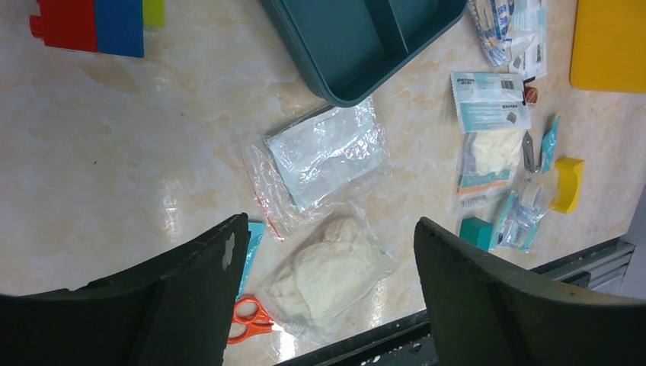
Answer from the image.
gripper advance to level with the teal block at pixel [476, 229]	12.0 centimeters
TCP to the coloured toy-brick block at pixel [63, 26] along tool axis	6.3 centimeters
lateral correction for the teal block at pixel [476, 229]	right
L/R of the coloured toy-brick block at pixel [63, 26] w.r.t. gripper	left
